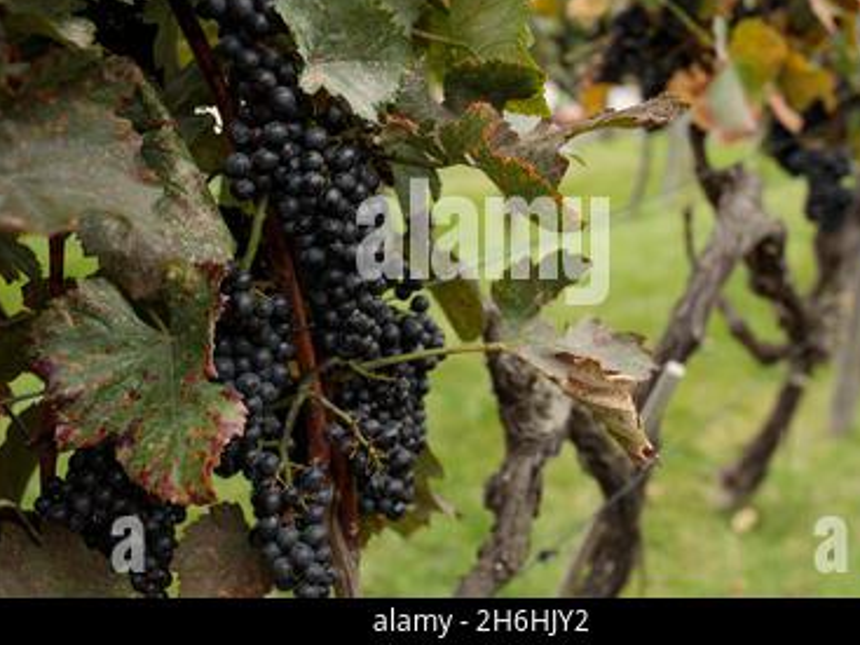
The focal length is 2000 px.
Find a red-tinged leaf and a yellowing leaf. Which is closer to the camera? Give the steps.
Red-tinged leaf: pixel (141, 383), depth: about 97.5 cm
Yellowing leaf: pixel (596, 376), depth: about 108.1 cm
Comparison: 97.5 < 108.1
Answer: red-tinged leaf
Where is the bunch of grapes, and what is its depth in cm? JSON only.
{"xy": [263, 437], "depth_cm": 107.0}
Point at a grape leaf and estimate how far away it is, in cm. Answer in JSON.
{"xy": [507, 146], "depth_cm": 101.6}
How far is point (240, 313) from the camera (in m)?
1.017
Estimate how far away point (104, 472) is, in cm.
102.0
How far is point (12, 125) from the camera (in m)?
0.890
